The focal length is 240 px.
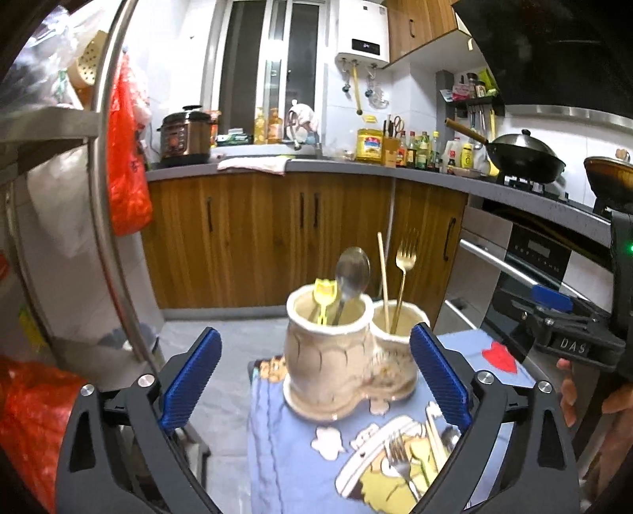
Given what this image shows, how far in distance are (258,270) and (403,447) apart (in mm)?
988

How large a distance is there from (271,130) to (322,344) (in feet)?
5.020

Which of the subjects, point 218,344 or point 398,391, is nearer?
point 218,344

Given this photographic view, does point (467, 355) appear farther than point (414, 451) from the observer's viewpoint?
Yes

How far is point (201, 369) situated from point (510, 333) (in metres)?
0.726

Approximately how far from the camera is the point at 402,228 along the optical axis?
3.426 ft

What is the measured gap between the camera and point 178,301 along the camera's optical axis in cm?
108.7

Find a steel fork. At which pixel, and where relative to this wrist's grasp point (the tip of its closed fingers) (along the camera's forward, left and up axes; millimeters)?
[397,458], offset (67, -92, -189)

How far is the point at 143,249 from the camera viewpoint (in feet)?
3.080

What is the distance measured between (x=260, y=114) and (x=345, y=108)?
56.6 cm

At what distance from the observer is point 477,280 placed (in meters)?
0.610

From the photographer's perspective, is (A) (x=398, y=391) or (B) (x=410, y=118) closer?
(A) (x=398, y=391)

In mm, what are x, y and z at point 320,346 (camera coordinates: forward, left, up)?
(205, -3, -75)

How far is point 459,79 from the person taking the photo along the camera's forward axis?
3.308 feet

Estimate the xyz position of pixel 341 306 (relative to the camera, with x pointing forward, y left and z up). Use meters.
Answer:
(0.251, -0.025, -0.047)

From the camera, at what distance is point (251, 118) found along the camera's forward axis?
1.406 meters

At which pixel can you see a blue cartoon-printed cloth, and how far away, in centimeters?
[273,446], 21.0 centimeters

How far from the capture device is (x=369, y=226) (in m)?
1.132

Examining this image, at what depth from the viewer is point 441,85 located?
1113 mm
